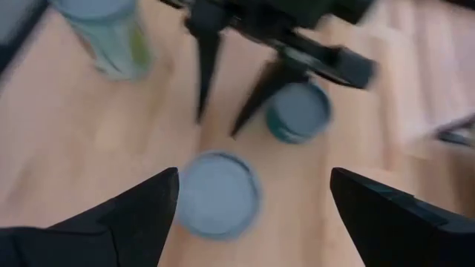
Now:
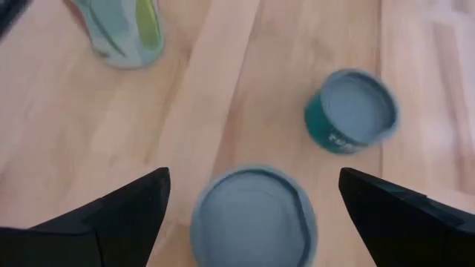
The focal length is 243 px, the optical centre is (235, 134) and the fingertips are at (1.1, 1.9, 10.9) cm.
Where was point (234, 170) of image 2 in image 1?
[201, 154]
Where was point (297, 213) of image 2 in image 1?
[248, 184]
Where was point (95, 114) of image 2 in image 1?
[97, 118]
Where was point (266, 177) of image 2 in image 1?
[226, 160]
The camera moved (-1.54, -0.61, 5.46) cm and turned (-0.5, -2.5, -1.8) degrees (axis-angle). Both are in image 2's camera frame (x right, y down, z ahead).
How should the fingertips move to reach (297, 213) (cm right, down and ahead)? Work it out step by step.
Match in image 1: (248, 184)
Lens distortion: small
With the camera's turn undone = (248, 184) rotated by (0.5, 2.5, 1.8) degrees = (257, 182)
Shift in x = 257 - 297 = -40 px
Pixels from centre = 257 - 235 = 22 px
Depth = (focal length * move right - pixels from centre * move ahead) / shift = (243 * (-1.54) - 22 * 5.46) / (-40) = (-374.22 - 120.12) / (-40) = -494.34 / (-40) = 12.4 cm
Right of the camera = (x - centre x) * depth / focal length = (297 - 235) * 12.4 / 243 = 3.2 cm
Down from the camera = (y - centre y) * depth / focal length = (213 - 134) * 12.4 / 243 = 4.0 cm
From the fingertips = (right, down, depth) - fingertips = (3.2, 4.0, 12.4) - (1.1, 1.9, 10.9) = (2.1, 2.1, 1.5) cm
Between the fingers? no
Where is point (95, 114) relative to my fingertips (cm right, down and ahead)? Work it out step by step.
Match in image 1: (97, 118)
Lens distortion: small
With the camera's turn undone = (97, 118) rotated by (0.5, 2.5, 1.8) degrees = (111, 112)
Shift in x = 111 - 95 = 16 px
Pixels from centre = 111 - 235 = -124 px
Depth = (focal length * move right - pixels from centre * move ahead) / shift = (243 * (-1.54) - (-124) * 5.46) / 16 = (-374.22 - (-677.04)) / 16 = 302.82 / 16 = 18.9 cm
Right of the camera: about -11.1 cm
Down from the camera: about -1.6 cm
From the fingertips = (right, down, depth) - fingertips = (-11.1, -1.6, 18.9) - (1.1, 1.9, 10.9) = (-12.2, -3.5, 8.0) cm
Between the fingers? no
